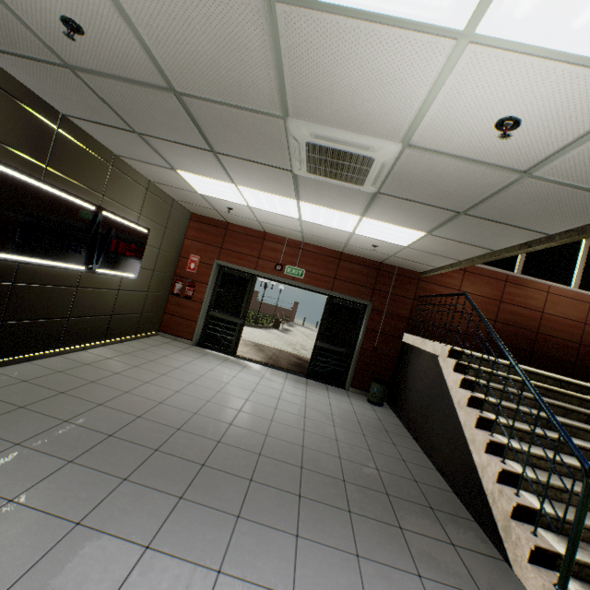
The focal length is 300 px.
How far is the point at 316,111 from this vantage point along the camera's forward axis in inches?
90.0

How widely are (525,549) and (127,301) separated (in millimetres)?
6760

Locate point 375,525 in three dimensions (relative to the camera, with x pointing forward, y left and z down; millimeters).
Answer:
(2754, -753, 2156)

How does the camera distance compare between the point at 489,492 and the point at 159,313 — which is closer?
the point at 489,492

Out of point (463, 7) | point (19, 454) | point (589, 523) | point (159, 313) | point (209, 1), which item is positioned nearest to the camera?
point (463, 7)

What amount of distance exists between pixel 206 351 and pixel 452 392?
5.39 meters

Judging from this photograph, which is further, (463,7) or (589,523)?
(589,523)

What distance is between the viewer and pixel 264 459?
3.33m

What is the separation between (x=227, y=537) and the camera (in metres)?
2.19

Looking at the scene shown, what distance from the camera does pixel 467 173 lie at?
256cm

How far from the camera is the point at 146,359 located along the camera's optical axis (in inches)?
218

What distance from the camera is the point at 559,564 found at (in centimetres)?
254

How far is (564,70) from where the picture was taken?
146cm

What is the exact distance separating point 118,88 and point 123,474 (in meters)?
3.47

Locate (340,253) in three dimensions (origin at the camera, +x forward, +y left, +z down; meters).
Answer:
(7.42, -1.15, -1.03)

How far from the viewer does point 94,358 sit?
16.2 feet

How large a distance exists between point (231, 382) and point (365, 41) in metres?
5.27

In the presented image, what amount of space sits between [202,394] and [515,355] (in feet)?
23.7

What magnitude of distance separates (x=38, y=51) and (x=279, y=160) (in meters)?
2.24

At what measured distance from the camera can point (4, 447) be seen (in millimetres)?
2465

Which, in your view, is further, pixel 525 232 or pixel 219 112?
pixel 525 232

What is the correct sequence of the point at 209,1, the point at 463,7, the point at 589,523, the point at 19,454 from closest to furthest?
the point at 463,7 → the point at 209,1 → the point at 19,454 → the point at 589,523

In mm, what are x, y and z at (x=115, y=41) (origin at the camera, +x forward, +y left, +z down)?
(2135, 1298, -1831)
